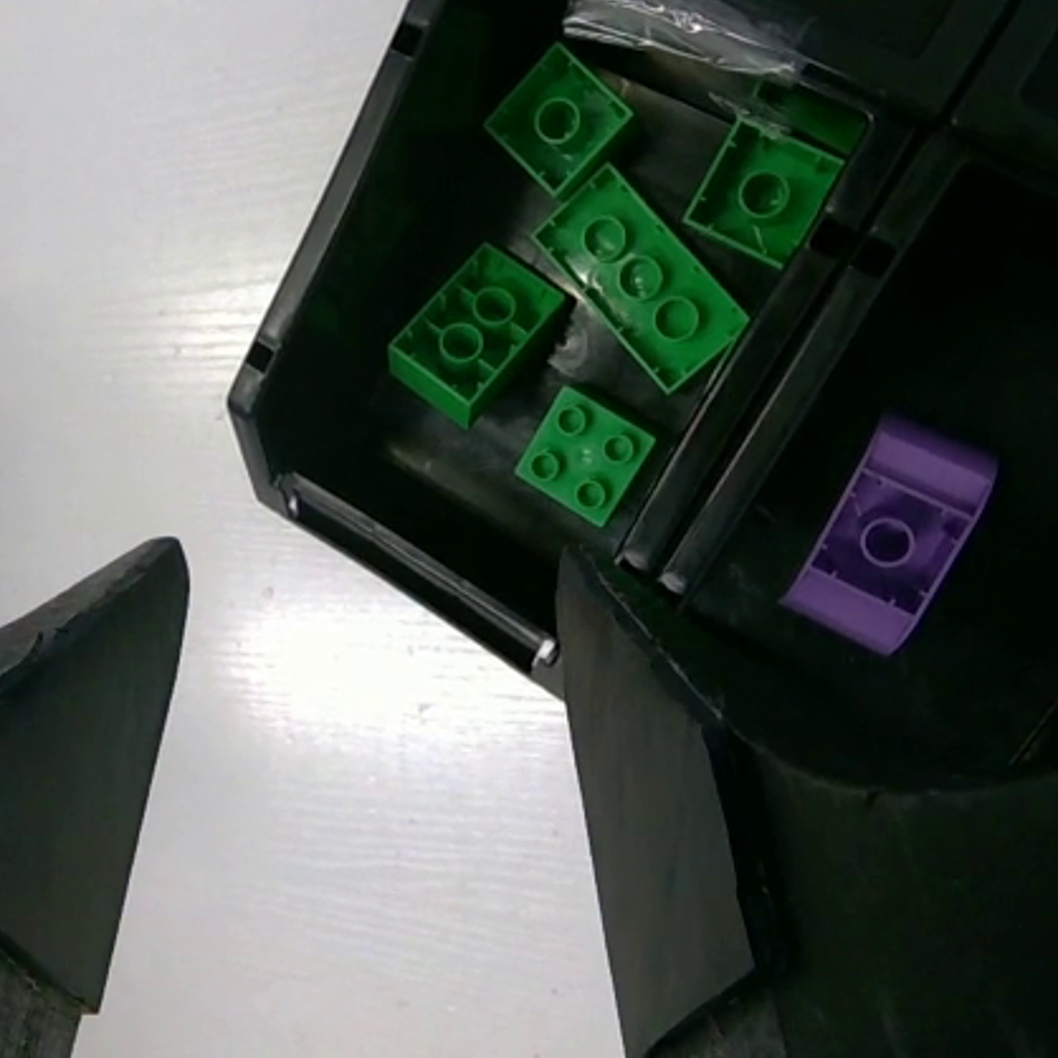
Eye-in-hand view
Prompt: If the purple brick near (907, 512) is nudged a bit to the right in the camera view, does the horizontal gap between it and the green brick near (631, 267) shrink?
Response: no

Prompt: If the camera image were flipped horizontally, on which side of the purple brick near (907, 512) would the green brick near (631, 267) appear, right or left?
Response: right

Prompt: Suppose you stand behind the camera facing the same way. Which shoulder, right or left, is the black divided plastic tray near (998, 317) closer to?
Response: right

